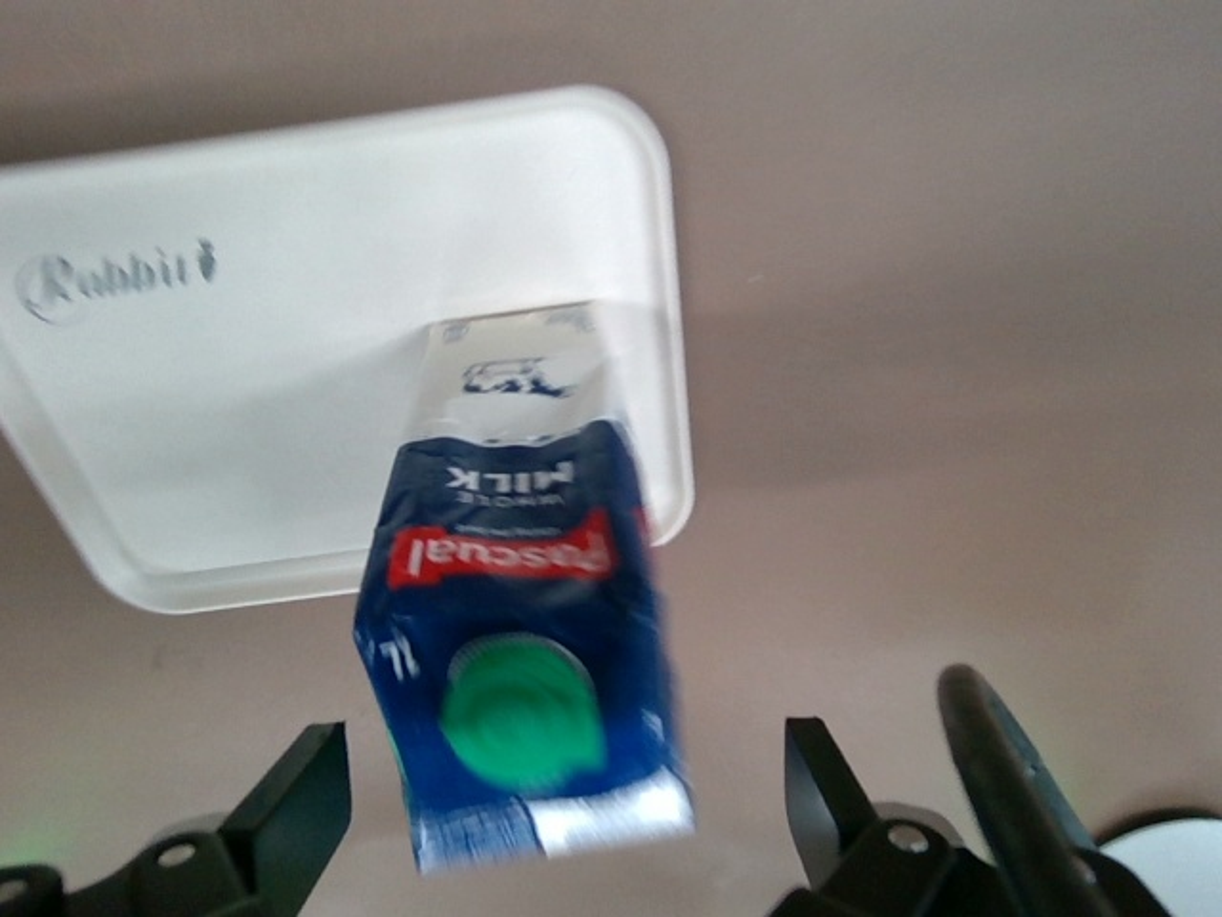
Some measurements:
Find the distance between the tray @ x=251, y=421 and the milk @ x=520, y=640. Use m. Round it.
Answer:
They're about 0.25 meters apart.
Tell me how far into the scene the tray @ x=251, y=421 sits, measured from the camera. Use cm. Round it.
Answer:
Depth: 35 centimeters.
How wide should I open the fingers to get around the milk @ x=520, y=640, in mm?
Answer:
My estimate is 70 millimeters.
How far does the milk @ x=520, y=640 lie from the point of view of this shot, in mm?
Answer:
It's roughly 162 millimeters from the lens.
